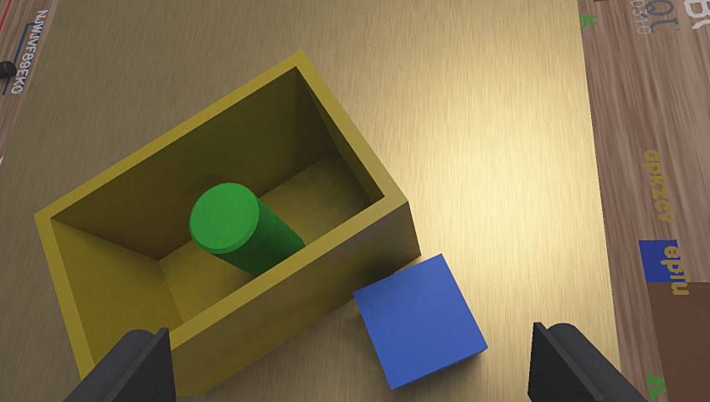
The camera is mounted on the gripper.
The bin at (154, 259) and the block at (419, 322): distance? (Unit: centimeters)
Just about 14.1 centimetres.
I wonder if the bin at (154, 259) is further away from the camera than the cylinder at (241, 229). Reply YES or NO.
YES.
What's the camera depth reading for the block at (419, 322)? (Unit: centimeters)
The camera is 16.9 centimetres from the block at (419, 322).
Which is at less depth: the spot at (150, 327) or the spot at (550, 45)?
The spot at (150, 327) is the nearer one.
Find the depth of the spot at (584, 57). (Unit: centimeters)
It's 23.6 centimetres away.
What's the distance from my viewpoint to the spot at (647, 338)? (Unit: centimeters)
Approximately 18.7 centimetres.
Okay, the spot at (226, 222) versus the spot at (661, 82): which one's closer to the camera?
The spot at (226, 222) is closest.
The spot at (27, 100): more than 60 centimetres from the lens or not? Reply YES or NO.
NO.
